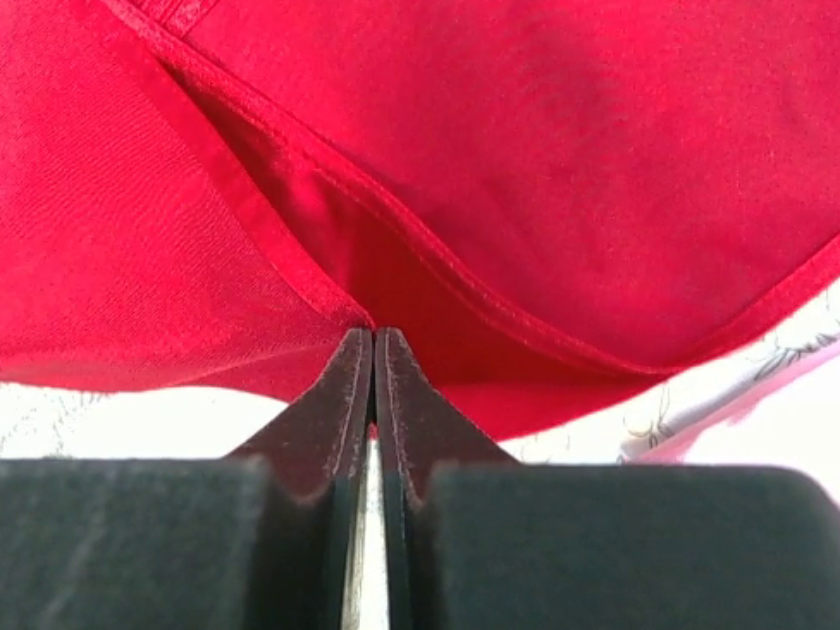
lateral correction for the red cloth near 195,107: left
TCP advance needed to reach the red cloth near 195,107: 7.0 centimeters
